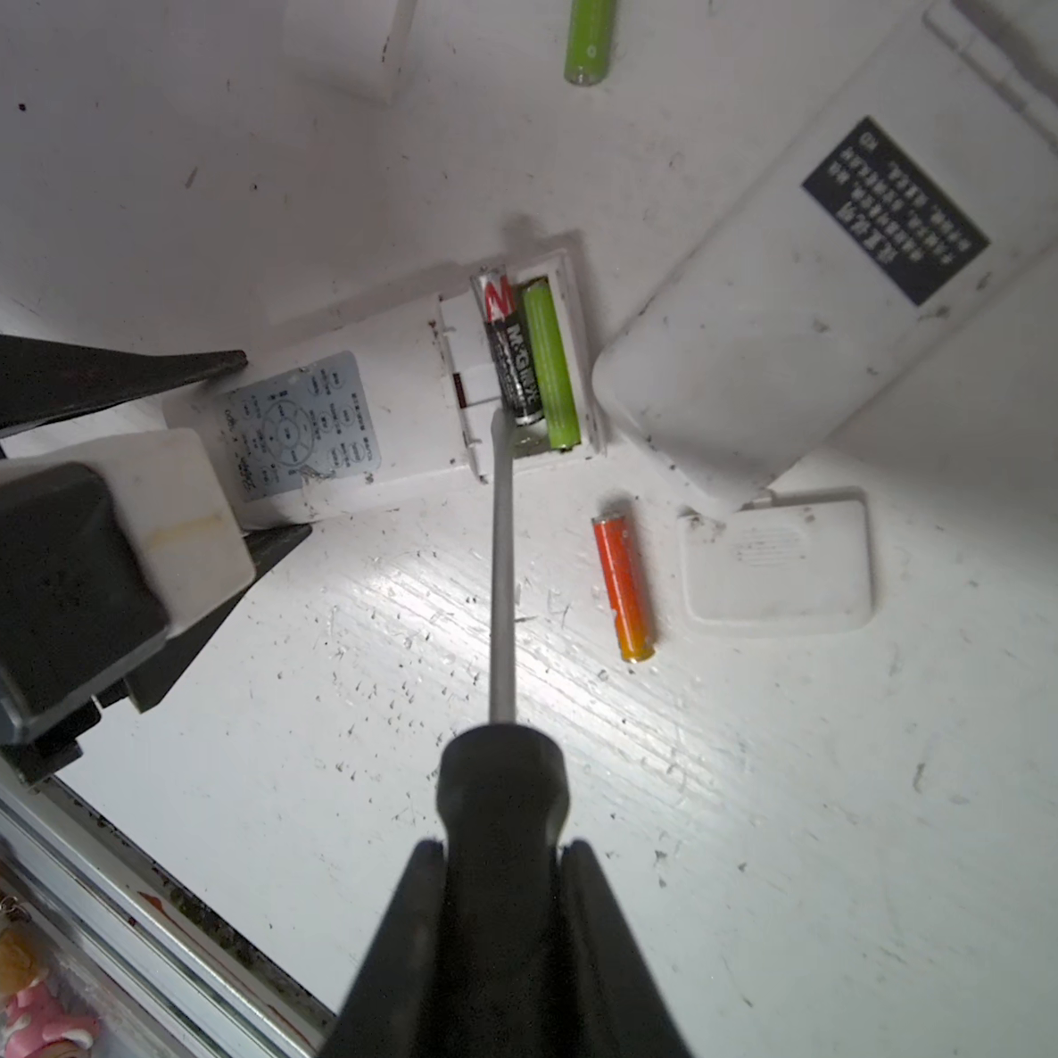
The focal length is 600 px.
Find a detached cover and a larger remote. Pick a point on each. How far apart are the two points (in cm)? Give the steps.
Detached cover: pixel (776, 565), depth ≈ 16.5 cm
Larger remote: pixel (855, 277), depth ≈ 13.7 cm
Gap in the image plane ≈ 6.3 cm
Depth gap = 16.5 - 13.7 = 2.8 cm
Distance = √(gap in the image plane² + depth gap²) = √(6.3² + 2.8²) = 6.9 cm
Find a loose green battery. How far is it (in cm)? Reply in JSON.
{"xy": [589, 41], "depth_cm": 15.5}
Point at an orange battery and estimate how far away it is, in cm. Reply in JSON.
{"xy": [623, 574], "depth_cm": 17.7}
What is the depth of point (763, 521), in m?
0.165
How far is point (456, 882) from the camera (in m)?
0.070
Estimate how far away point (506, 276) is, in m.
0.170
